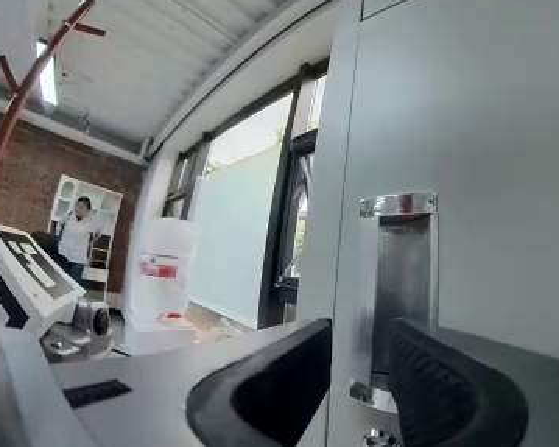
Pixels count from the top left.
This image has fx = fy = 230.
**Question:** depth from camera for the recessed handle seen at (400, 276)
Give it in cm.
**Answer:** Depth: 9.7 cm.

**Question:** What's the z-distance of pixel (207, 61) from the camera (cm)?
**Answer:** Close to 204.2 cm.

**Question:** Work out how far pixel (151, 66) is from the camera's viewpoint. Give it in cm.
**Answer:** It's 215.6 cm away.

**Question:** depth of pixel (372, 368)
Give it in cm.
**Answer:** Around 9.8 cm.

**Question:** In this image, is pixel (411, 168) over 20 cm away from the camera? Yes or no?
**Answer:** no

